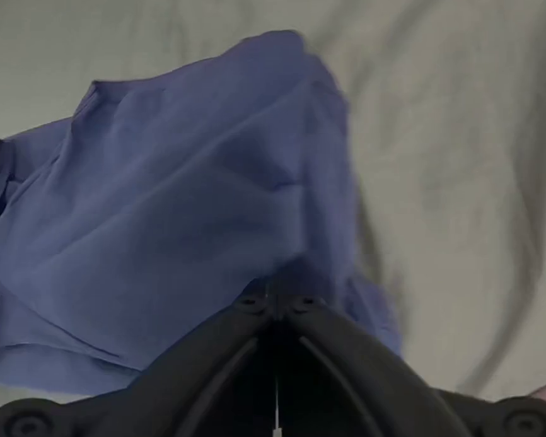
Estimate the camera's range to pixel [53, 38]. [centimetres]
28.6 cm
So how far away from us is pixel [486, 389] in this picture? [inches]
5.4 in
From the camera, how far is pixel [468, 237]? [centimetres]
15.9 cm
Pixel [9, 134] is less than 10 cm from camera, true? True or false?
False
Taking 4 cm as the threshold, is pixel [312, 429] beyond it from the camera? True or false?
True
